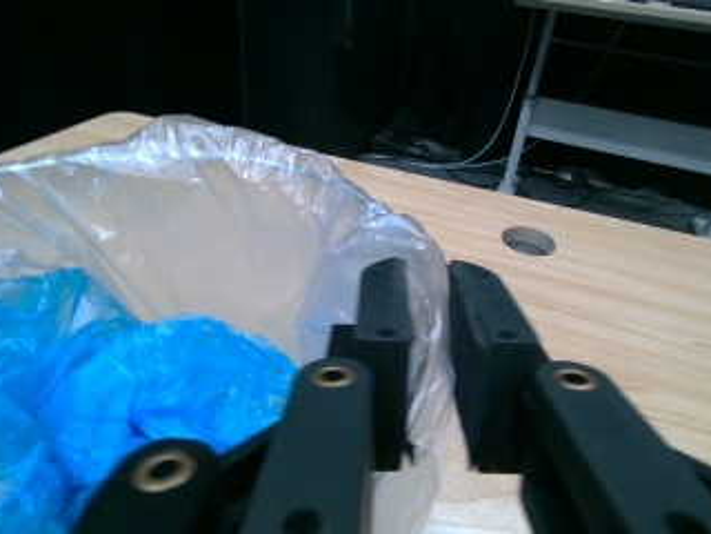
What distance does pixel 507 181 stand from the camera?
5.787ft

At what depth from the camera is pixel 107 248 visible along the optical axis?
0.184 m

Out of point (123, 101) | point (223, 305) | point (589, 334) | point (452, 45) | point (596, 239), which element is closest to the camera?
point (223, 305)

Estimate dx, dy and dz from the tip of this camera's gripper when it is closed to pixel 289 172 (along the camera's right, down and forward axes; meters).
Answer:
(-0.039, -0.040, 0.062)

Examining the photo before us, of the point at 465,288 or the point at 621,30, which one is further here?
the point at 621,30

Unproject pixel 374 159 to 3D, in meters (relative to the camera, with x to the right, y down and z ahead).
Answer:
(0.081, -0.450, 2.017)

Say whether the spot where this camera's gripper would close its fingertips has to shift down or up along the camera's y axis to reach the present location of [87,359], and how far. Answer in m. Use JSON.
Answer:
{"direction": "down", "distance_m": 0.021}

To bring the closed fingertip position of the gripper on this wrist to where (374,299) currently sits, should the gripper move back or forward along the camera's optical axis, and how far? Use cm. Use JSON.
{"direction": "back", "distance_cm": 2.5}

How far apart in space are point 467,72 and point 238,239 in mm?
1919

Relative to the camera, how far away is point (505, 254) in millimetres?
413

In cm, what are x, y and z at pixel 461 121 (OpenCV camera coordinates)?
(44.5, -61.2, 200.3)

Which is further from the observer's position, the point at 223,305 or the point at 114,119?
the point at 114,119

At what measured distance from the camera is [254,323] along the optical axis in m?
0.194

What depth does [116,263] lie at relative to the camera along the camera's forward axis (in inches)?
7.31

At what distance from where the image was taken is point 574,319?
34.9cm

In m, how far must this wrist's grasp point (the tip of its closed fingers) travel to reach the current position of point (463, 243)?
0.325

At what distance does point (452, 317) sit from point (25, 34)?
1.687 meters

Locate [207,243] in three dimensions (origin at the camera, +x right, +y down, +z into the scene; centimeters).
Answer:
(-5.7, -0.9, 19.1)

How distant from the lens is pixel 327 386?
0.065 m

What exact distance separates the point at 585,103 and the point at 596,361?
1.689 m

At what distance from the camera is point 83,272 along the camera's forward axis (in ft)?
0.578

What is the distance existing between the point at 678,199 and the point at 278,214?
205.5 cm

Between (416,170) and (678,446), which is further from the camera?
(416,170)

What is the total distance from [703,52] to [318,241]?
5.888 feet

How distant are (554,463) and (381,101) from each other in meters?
2.061

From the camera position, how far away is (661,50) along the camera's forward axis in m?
1.497

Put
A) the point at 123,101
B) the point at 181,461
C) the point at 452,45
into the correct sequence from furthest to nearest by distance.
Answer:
the point at 452,45, the point at 123,101, the point at 181,461
